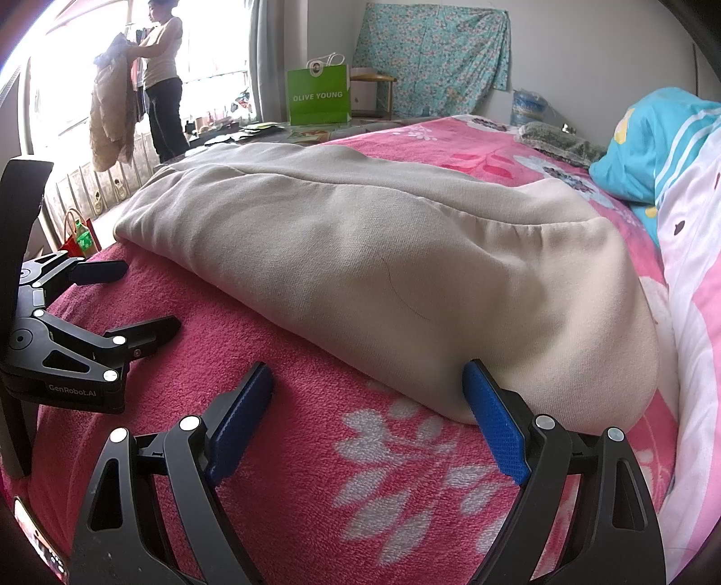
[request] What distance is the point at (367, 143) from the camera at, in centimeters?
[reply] about 58.0 cm
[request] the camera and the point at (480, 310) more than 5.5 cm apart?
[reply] yep
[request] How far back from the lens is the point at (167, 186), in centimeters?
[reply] about 30.0 cm
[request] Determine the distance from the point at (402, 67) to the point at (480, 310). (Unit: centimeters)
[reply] about 506.5 cm
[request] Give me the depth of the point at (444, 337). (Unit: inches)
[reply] about 5.2 in
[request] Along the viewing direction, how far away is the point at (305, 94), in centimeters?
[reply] about 133.8 cm
